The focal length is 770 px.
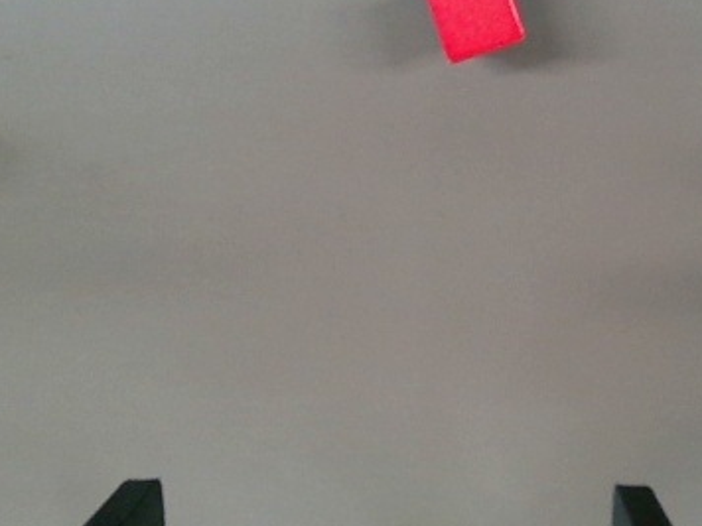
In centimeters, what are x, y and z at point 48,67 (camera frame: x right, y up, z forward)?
(-23.3, 15.2, 61.7)

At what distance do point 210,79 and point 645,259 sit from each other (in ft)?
1.191

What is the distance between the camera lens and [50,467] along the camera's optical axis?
766 millimetres

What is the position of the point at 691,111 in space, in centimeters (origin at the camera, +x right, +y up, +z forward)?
(24.7, 11.0, 52.4)

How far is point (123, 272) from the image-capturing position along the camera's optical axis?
671 mm

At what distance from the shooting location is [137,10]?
1.920ft

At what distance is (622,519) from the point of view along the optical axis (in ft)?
0.465

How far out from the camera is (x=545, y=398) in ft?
2.077

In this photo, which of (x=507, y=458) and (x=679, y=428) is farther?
(x=507, y=458)

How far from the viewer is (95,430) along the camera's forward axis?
0.739m

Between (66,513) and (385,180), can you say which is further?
(66,513)

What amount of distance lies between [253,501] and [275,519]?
0.087 ft

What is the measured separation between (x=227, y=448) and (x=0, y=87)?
0.358 meters

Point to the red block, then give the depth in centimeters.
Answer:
[474, 10], 47.2 centimeters

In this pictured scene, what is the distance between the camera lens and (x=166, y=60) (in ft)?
1.951

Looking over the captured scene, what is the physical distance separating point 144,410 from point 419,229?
1.014ft

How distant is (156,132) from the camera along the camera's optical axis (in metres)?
0.618

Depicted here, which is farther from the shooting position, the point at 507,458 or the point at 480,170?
the point at 507,458
